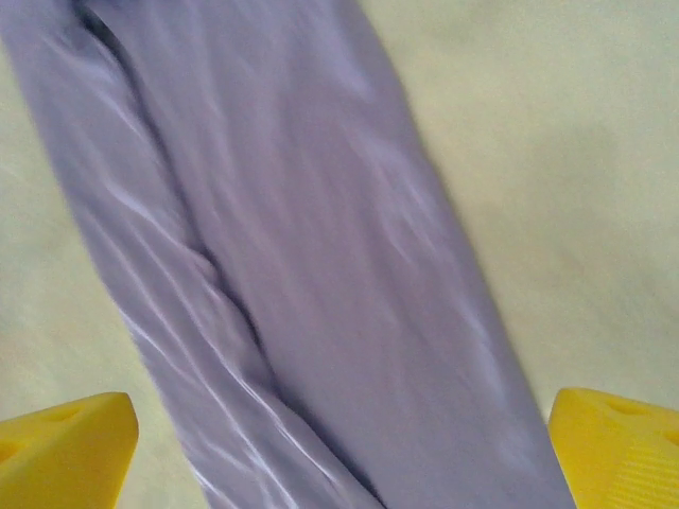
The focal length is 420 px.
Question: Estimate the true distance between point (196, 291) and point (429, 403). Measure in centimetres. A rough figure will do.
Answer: 16

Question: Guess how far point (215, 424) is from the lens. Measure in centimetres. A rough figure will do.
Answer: 28

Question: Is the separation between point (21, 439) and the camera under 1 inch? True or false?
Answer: false

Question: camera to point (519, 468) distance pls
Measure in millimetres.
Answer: 191

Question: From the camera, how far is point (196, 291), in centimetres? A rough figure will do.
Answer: 27

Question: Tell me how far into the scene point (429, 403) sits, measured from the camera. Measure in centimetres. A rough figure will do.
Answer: 21

